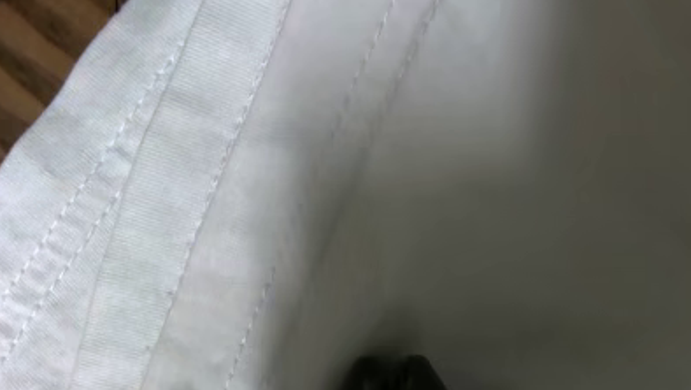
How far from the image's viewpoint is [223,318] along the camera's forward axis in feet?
0.326

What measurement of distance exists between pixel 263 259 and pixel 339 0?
0.044 meters

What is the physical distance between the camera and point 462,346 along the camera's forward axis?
0.095 metres

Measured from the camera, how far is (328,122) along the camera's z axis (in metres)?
0.094

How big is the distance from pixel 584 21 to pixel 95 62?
0.081m

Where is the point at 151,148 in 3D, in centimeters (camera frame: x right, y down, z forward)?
(-3.3, -0.8, 9.9)

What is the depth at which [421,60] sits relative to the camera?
0.092 m

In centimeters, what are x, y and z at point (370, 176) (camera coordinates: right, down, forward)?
(0.4, -0.3, 9.5)

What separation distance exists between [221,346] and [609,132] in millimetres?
74

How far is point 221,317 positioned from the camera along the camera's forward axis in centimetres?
10.0

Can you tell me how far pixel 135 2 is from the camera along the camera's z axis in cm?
9.7

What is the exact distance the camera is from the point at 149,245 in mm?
102

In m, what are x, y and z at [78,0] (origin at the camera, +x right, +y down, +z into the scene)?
(-0.045, -0.033, 0.099)

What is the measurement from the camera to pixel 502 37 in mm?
90

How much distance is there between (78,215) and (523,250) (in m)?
0.076

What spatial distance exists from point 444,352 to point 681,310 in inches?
1.56

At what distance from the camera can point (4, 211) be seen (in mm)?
104

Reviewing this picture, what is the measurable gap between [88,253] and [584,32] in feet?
0.301
